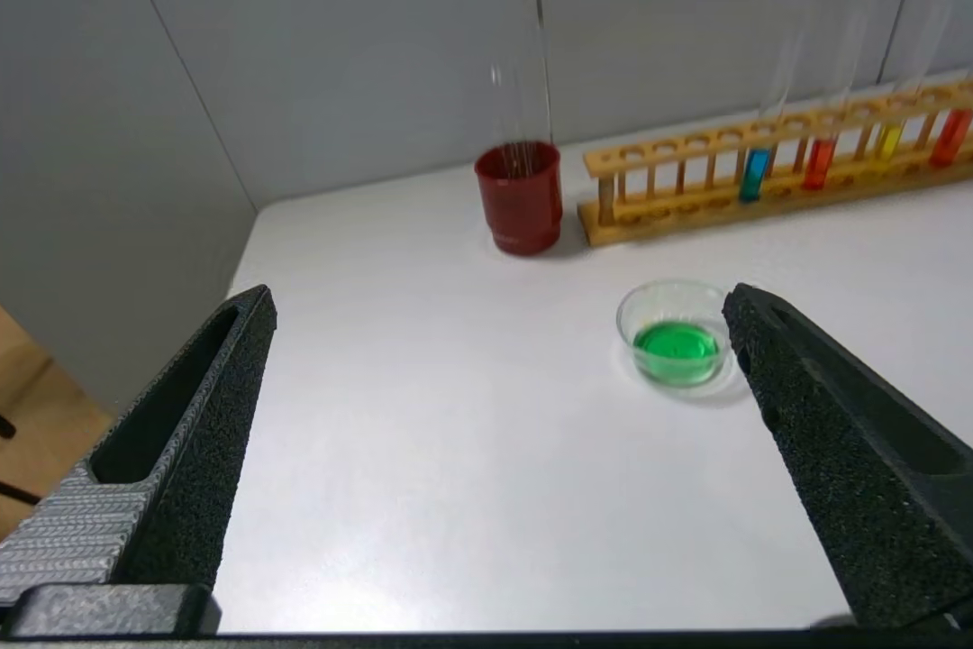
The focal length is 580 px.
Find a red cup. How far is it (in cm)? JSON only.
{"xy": [518, 195], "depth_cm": 53.1}
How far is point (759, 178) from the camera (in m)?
0.541
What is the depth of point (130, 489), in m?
0.074
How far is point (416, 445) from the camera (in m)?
0.441
